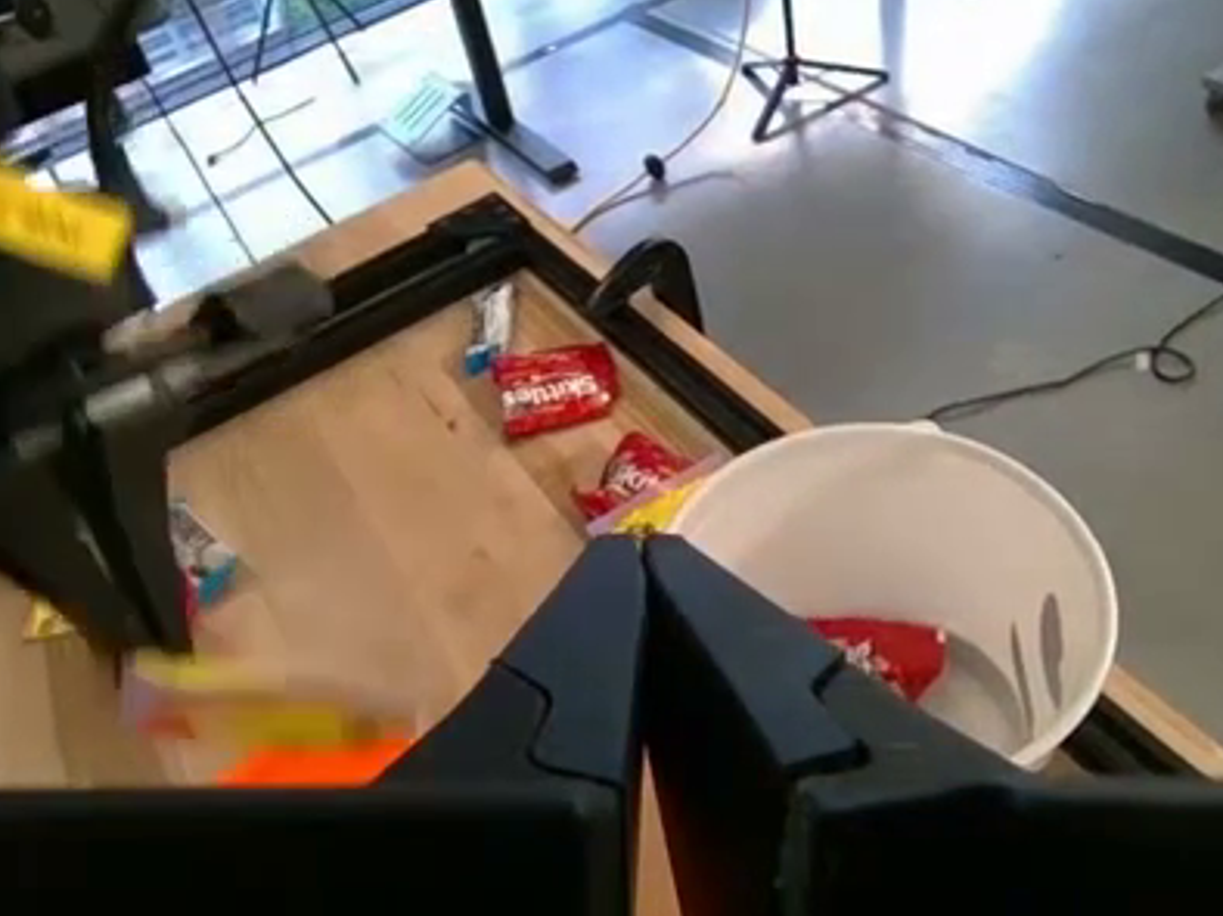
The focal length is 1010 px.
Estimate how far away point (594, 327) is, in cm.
65.0
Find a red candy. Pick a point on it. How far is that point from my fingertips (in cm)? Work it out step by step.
Where the fingertips would meet: pixel (650, 574), depth ≈ 10.9 cm
Red candy: pixel (557, 383), depth ≈ 60.7 cm
Forward = object depth - fingertip depth = 60.7 - 10.9 = 49.8 cm
Right of the fingertips ≈ -0.8 cm
Down from the fingertips ≈ -3.0 cm
Distance = sqrt(forward^2 + right^2 + down^2) = sqrt(49.8^2 + (-0.8)^2 + (-3.0)^2) = 49.9 cm
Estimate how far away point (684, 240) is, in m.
2.249
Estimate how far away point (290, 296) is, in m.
0.304
